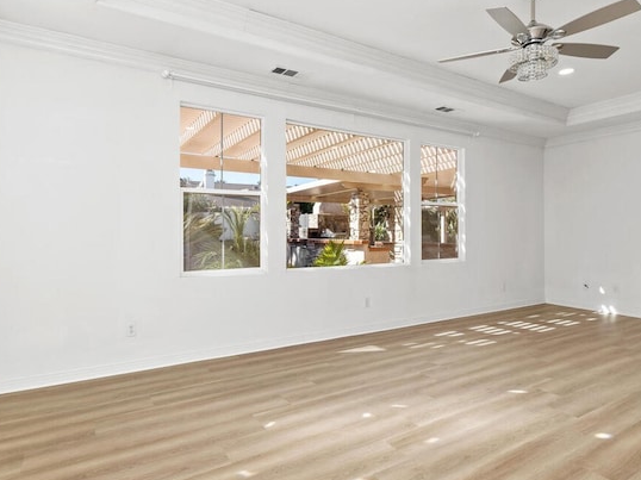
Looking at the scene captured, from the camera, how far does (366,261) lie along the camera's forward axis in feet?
17.4

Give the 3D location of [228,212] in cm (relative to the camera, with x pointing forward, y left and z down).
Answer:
(431, 93, -28)

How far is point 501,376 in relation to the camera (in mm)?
3557

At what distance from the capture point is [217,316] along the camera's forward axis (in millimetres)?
4124

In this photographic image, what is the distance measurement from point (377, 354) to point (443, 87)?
2.97 m

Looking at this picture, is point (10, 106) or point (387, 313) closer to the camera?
point (10, 106)

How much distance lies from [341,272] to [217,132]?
2045 mm

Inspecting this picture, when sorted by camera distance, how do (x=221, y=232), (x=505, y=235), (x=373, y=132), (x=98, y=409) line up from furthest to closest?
(x=505, y=235)
(x=373, y=132)
(x=221, y=232)
(x=98, y=409)

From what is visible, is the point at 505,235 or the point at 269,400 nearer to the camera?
the point at 269,400

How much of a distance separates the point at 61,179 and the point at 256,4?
2.07 metres

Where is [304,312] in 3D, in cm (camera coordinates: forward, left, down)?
(467, 17, 80)

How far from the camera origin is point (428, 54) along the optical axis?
4182 millimetres

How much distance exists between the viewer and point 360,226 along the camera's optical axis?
5.33 metres

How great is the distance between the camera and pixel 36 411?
288cm

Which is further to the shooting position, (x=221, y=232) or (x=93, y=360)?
(x=221, y=232)

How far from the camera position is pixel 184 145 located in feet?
13.3

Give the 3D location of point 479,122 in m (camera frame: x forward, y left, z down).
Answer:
(5.96, -2.23, -1.66)

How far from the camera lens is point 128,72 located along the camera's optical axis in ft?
12.1

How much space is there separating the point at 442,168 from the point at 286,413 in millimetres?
4336

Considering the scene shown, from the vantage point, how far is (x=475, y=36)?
12.3 feet

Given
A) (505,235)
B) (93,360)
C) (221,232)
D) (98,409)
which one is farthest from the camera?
(505,235)

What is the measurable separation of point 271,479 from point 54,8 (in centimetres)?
335

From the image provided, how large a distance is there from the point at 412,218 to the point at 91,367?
13.0ft
